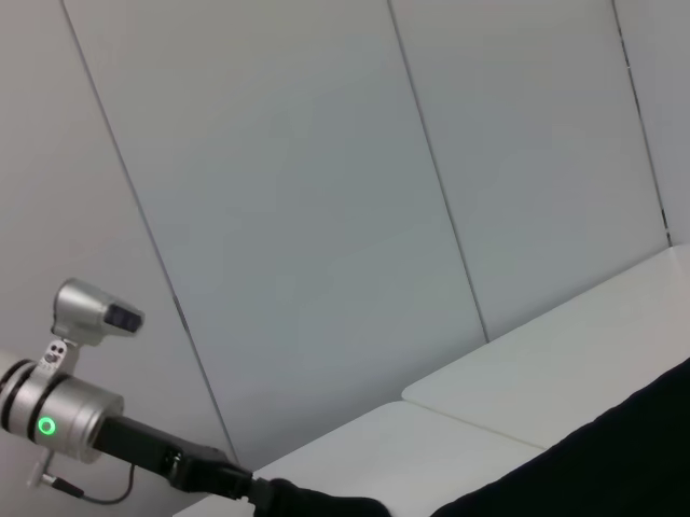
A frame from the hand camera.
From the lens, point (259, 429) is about 84 cm away.
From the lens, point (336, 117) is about 85 cm away.
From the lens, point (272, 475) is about 75 cm away.
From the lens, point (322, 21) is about 83 cm away.
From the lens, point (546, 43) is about 97 cm away.
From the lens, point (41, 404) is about 50 cm away.
